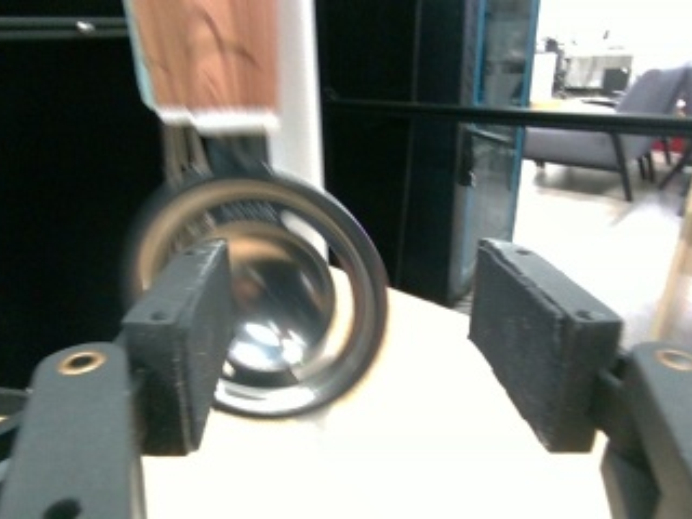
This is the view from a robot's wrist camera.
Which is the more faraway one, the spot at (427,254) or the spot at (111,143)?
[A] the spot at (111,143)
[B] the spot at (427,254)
[B] the spot at (427,254)
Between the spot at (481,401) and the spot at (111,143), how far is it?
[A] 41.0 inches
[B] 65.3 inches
[A] 41.0 inches
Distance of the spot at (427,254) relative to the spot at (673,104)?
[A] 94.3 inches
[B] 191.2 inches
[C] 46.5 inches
[A] 94.3 inches
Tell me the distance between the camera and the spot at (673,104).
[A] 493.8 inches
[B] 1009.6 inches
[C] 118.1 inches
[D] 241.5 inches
[C] 118.1 inches
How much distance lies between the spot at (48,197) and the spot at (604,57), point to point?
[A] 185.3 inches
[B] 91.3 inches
[A] 185.3 inches
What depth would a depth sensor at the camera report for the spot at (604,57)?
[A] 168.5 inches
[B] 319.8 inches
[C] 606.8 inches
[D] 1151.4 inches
[A] 168.5 inches
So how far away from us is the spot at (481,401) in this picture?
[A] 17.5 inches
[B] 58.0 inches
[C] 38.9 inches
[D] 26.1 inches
[A] 17.5 inches
